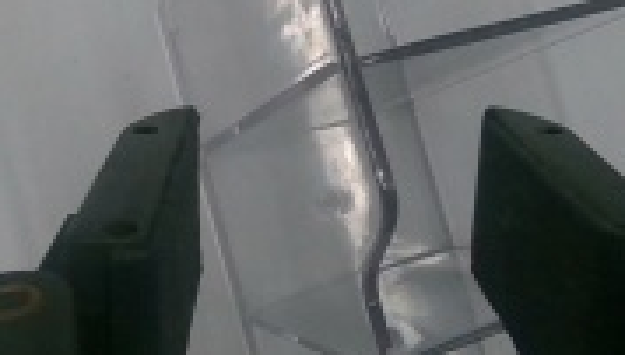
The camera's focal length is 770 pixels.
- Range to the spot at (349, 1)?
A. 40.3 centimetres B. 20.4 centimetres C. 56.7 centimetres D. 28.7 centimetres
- B. 20.4 centimetres
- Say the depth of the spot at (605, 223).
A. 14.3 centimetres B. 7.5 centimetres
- B. 7.5 centimetres
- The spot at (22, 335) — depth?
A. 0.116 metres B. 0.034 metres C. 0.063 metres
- C. 0.063 metres
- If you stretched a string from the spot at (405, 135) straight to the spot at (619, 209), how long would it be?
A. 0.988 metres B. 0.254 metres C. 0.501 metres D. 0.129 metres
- D. 0.129 metres
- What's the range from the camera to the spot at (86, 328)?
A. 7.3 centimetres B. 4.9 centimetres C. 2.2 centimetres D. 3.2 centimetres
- A. 7.3 centimetres
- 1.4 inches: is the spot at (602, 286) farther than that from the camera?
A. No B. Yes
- B. Yes
